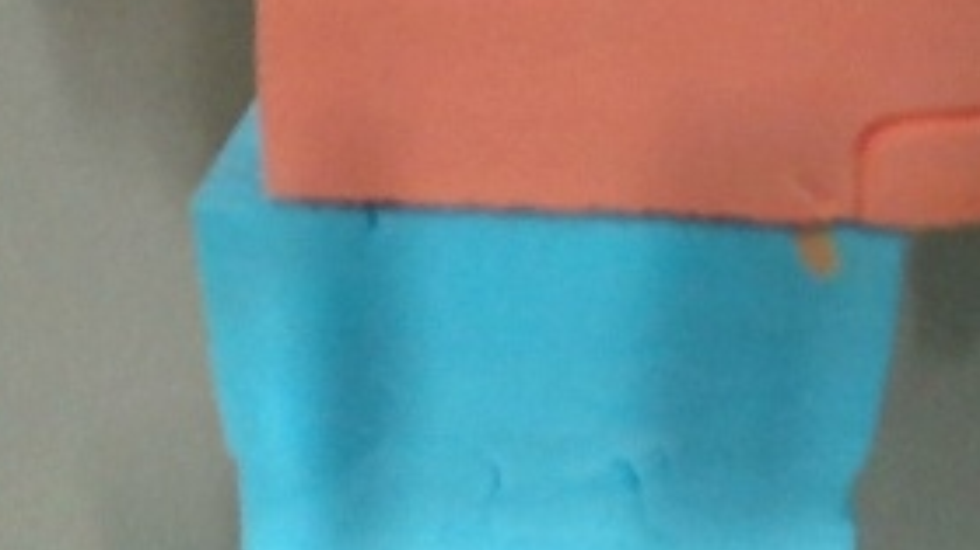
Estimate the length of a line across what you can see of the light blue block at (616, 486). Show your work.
Physical size ≈ 5.7 cm
Edge pixels: (225, 423), (851, 525)
Size in pixels = √((851 - 225)² + (525 - 423)²) = 634 px
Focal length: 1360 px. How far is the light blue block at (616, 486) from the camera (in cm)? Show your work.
Distance from the camera = focal length × physical size / size in pixels = 1360 × 5.7 / 634 = 12.2 cm
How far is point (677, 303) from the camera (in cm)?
11.1
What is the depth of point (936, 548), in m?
0.201
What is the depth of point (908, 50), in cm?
10.0
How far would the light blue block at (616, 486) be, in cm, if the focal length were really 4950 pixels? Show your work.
Distance from the camera = focal length × physical size / size in pixels = 4950 × 5.7 / 634 = 44.5 cm
